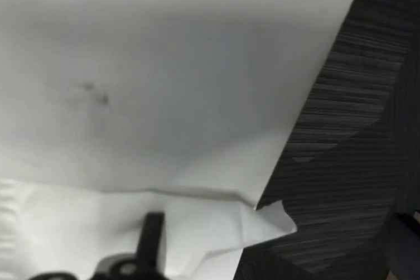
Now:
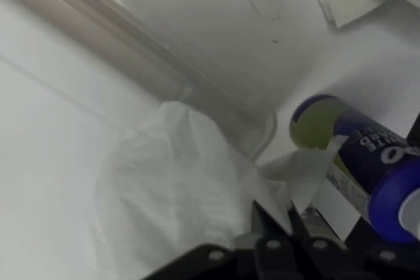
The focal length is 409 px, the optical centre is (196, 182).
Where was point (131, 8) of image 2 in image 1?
out of view
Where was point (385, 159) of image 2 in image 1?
out of view
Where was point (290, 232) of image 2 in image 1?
on the gripper
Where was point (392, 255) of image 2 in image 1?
on the gripper
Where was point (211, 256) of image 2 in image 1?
on the gripper
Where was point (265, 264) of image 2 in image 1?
on the gripper
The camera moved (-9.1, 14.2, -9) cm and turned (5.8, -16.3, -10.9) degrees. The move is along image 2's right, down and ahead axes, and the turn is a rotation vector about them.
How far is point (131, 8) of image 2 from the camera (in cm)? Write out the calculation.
In image 1: out of view, so can't triangulate
Depth by eye ≈ 28.6 cm
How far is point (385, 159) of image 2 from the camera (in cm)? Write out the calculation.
In image 1: out of view, so can't triangulate
Depth by eye ≈ 22.8 cm
